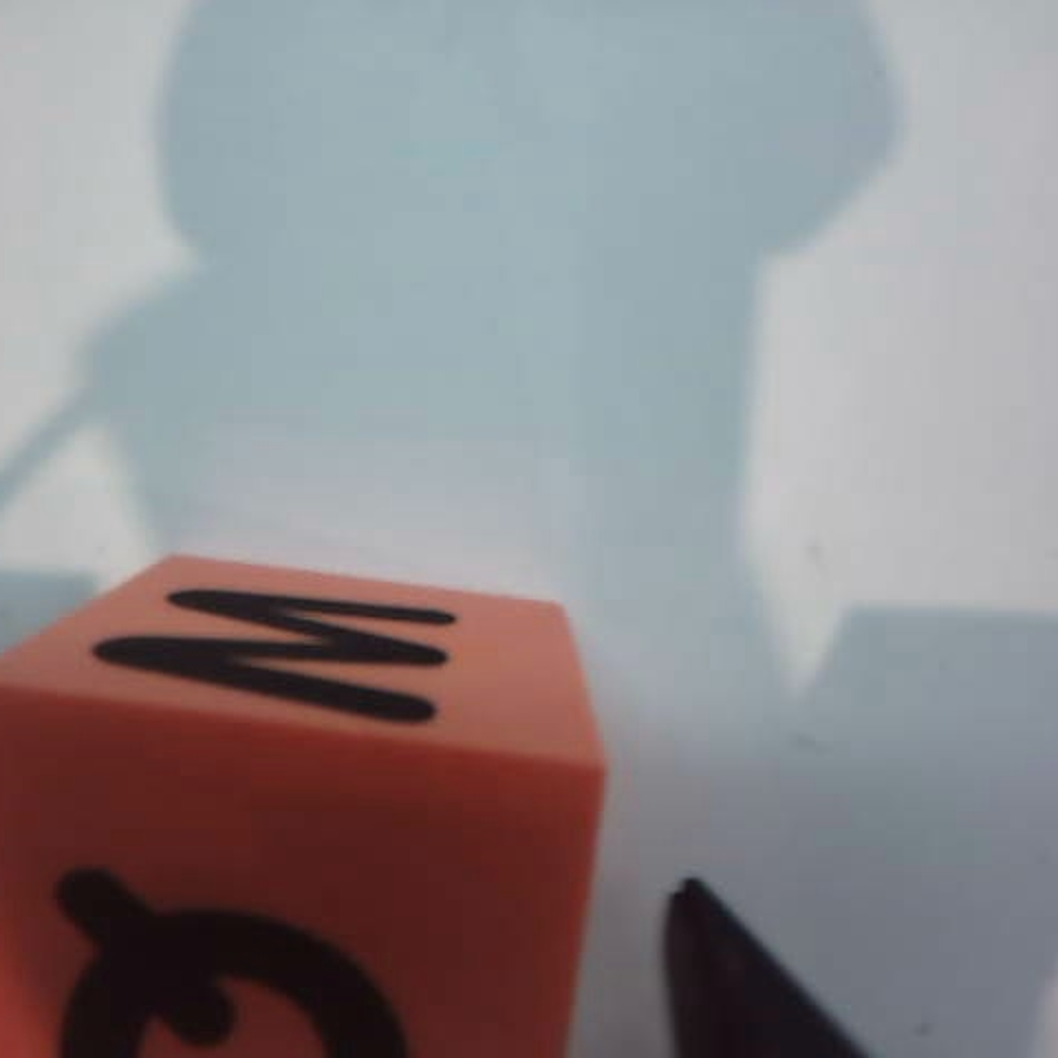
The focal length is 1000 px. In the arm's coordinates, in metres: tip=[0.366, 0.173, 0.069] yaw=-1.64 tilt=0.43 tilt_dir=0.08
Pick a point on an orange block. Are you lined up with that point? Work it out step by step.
Orange block: pixel (283, 805)
Where the gripper would land: (311, 915)
Offset right in the image ≈ 0.000 m
Offset up in the image ≈ 0.016 m
Image right, in the arm's axes = (cos(yaw), sin(yaw)) = (cos(-1.64), sin(-1.64)) = (-0.069, -0.998)
Image up, in the arm's axes = (-sin(yaw), cos(yaw)) = (0.998, -0.069)
Move = offset right × image right + offset up × image up = 0.000 × (-0.069, -0.998) + 0.016 × (0.998, -0.069) = (0.016, -0.001) m
New position = tip + move = (0.366, 0.173) + (0.016, -0.001) = (0.382, 0.172) m
Length of the move = √(0.016² + (-0.001)²) = 0.016 m
Lined up (within 0.02 m)? 0.016 < 0.02, so yes
